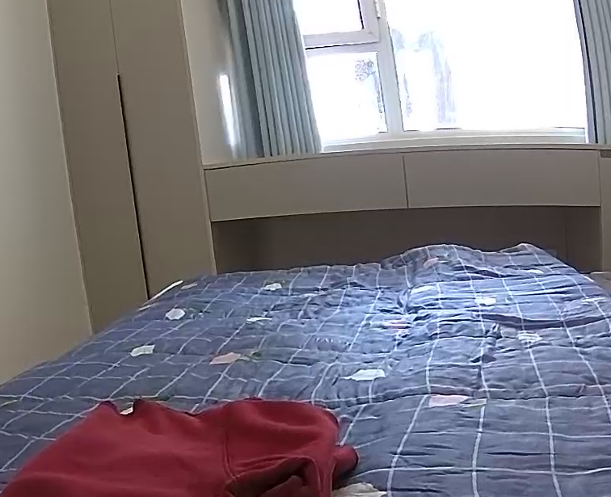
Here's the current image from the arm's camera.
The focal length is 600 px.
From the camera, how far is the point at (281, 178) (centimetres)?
The camera is 211.1 centimetres from the point at (281, 178).

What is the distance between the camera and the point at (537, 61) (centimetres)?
Around 236.6 centimetres.

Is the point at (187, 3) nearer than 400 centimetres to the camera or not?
yes

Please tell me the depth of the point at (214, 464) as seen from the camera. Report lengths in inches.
That's 17.2 inches.

